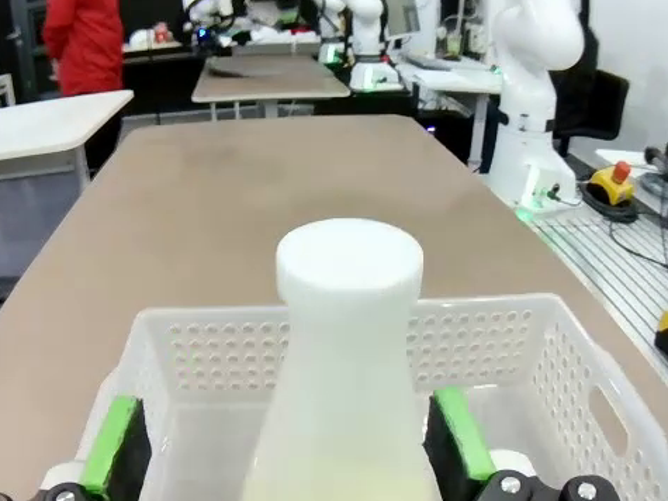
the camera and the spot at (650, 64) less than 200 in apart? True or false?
True
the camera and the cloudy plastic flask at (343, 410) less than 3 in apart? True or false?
False
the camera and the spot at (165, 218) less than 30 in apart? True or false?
True
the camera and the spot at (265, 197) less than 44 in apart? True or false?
True
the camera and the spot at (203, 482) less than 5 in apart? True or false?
False
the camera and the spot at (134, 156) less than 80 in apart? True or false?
True
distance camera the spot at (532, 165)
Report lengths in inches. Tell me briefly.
It's about 36.9 in away.
